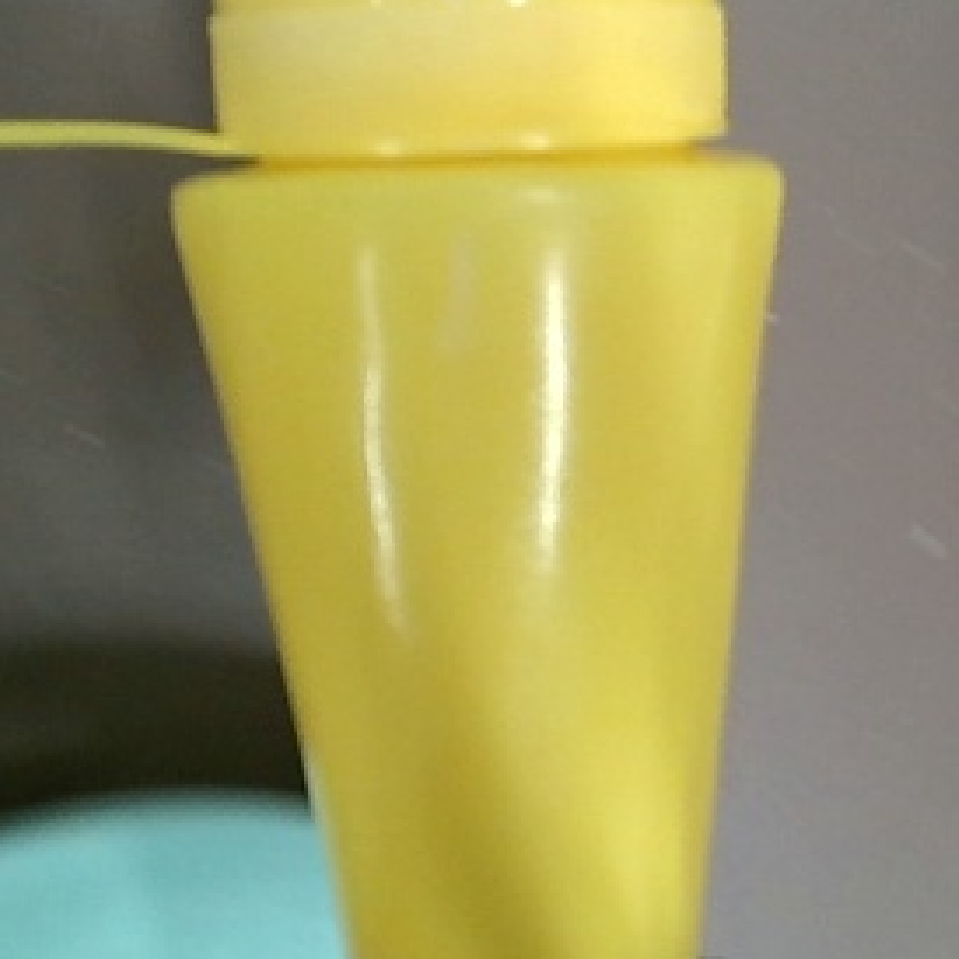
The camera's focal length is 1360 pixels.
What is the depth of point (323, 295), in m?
0.089
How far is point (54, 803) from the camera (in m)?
0.241
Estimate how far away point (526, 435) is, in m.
0.092
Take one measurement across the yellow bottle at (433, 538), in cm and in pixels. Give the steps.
True size ≈ 3.8 cm
Endpoints: (254, 519), (737, 572)
Size in pixels = √((737 − 254)² + (572 − 519)²) = 486 px
